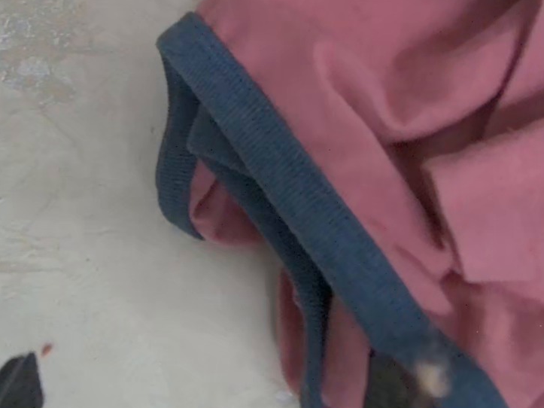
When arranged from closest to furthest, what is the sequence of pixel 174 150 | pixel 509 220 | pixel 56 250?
pixel 509 220
pixel 174 150
pixel 56 250

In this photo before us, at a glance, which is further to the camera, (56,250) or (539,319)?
(56,250)

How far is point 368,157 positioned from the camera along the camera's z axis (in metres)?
0.14

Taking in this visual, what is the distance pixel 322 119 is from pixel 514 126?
4.9 cm

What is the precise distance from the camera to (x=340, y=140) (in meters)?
0.14

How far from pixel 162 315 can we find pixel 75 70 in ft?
0.35

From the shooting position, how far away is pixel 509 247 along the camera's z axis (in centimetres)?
13.8

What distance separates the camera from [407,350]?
139mm

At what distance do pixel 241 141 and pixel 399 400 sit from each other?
0.241 feet

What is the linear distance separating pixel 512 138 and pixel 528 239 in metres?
0.02

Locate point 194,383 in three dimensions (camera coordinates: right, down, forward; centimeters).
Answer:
(-3.1, 6.0, 20.3)

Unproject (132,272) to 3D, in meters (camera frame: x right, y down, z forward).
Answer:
(-0.057, 0.024, 0.205)

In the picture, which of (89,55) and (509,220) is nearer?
(509,220)

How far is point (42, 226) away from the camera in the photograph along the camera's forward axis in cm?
20.4

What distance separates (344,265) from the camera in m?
0.14

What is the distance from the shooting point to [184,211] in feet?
0.61

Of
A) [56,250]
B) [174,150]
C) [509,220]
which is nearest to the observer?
[509,220]

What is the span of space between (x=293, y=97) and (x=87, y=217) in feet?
0.36

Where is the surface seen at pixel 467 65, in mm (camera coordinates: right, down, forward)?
(51, -35, 138)

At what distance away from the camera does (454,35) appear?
0.485ft

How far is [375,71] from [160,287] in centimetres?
11.6

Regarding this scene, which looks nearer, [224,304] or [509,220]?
[509,220]

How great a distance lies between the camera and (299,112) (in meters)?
0.14
